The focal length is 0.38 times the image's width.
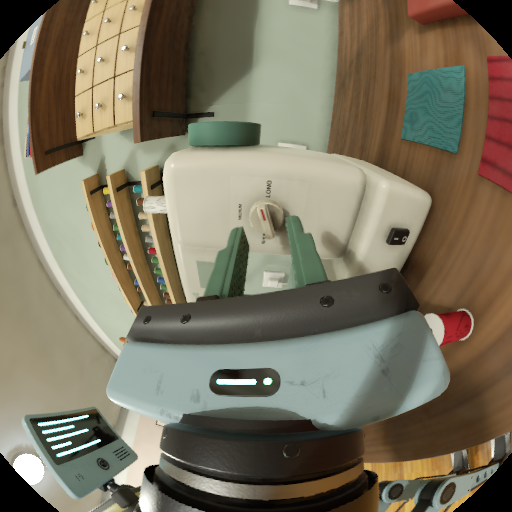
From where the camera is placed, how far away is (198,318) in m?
0.066

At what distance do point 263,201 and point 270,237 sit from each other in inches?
1.29

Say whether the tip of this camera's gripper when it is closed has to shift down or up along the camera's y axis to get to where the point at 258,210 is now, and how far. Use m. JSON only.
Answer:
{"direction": "up", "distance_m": 0.019}

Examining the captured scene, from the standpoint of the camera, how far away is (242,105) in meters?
0.429

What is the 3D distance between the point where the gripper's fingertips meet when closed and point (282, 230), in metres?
0.045

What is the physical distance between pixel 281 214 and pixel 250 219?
0.028 meters

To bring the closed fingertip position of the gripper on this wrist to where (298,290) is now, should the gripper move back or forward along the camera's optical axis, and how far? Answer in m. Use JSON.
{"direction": "back", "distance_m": 0.087}

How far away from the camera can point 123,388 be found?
44 millimetres

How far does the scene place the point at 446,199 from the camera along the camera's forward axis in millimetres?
116

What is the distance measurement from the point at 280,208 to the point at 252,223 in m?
0.029

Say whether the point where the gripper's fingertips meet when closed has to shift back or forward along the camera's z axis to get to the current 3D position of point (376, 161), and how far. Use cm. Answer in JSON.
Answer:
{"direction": "forward", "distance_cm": 8.9}

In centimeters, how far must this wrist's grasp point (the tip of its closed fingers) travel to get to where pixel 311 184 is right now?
6.3

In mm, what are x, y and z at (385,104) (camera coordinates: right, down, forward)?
(196, -230, 183)

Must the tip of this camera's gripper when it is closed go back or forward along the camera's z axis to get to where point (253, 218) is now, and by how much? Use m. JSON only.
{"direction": "forward", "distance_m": 0.022}

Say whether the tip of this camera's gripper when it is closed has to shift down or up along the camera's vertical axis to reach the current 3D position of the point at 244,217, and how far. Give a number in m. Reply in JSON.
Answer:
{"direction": "up", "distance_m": 0.019}

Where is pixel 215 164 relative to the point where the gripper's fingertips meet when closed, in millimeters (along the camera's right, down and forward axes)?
(-45, -63, 7)

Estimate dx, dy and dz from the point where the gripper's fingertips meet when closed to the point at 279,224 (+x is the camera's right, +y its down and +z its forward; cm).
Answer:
(1.3, -1.0, 2.5)

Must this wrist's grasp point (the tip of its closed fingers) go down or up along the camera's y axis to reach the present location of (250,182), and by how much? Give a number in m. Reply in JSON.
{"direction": "up", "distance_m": 0.047}

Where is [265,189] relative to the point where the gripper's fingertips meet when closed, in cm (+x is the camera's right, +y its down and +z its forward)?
(0.0, -4.1, 1.7)

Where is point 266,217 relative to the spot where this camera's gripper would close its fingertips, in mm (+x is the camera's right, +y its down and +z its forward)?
(0, -13, 8)
